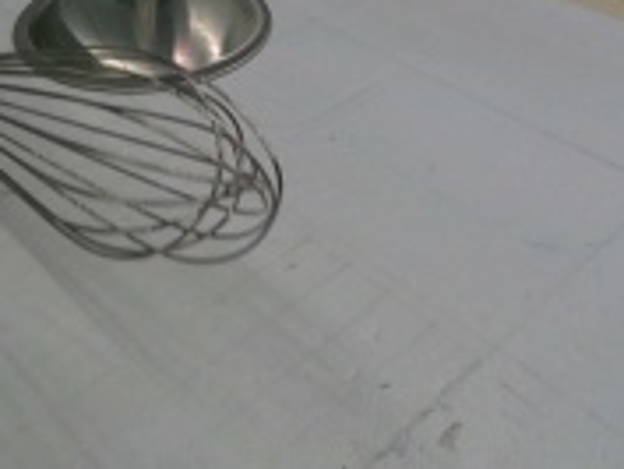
pixel 315,456 z-depth ... 24 cm
distance between pixel 252,259 and pixel 26,206 ... 10 cm
nearest pick (pixel 26,206, pixel 153,75) ... pixel 26,206
pixel 252,259 depth from viewpoint ... 30 cm
pixel 484,163 distance to camera ... 35 cm
pixel 1,252 distance from lens ... 29 cm
direct distance pixel 245,350–pixel 1,252 ... 10 cm
